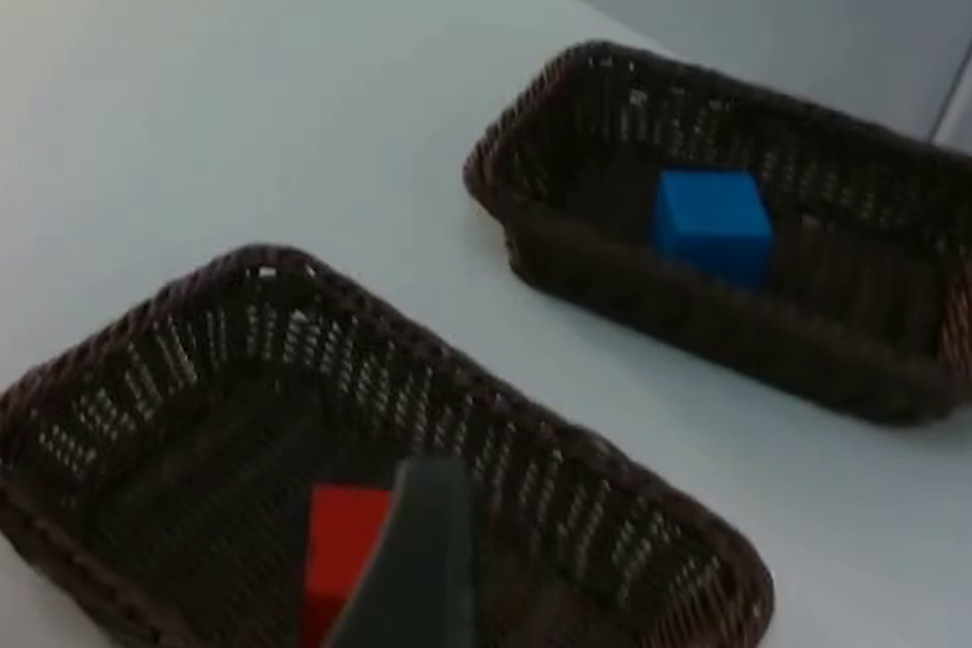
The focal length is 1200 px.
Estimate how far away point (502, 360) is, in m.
0.628
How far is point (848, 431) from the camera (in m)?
0.610
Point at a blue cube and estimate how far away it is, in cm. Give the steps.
Pixel: (712, 228)
Endpoints: (654, 226), (770, 232)
Span in pixels = √((770 - 654)² + (232 - 226)²) = 116 px
Actual span ≈ 5.9 cm
Depth = focal length · actual span / span in pixels = 1200 · 5.9 / 116 = 61.0 cm
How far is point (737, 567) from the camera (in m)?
0.463
